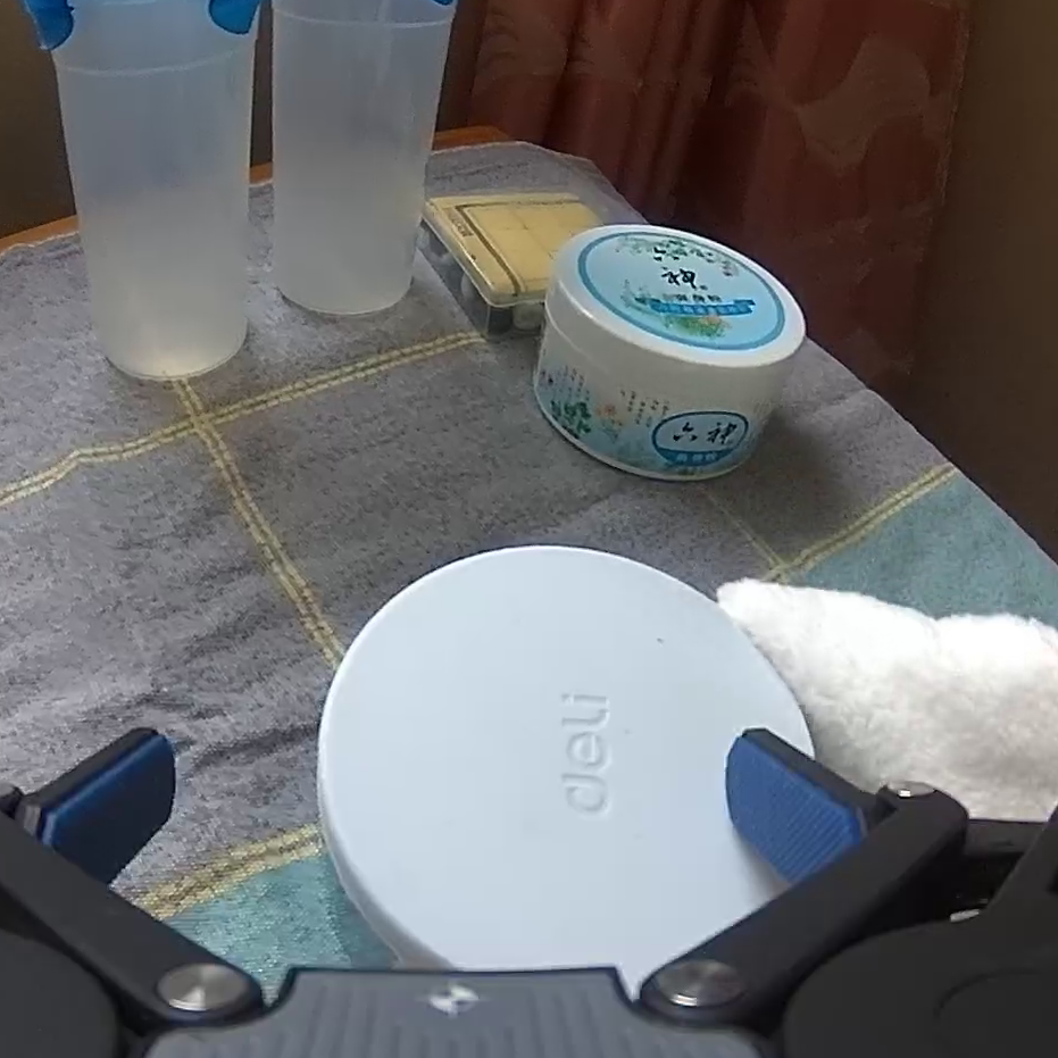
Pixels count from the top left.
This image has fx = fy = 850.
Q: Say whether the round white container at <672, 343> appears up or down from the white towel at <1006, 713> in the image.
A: up
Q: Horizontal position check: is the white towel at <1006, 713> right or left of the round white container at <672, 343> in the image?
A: right
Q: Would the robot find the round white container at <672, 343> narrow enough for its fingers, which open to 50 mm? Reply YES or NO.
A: NO.
